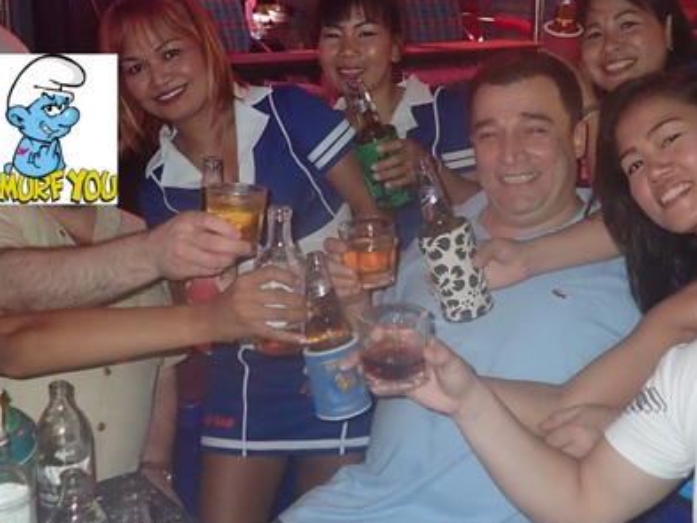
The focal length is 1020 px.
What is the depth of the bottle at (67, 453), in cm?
124.0
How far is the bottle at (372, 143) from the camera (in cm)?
160.0
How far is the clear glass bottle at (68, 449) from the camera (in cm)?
124.0
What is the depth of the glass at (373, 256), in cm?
134.0
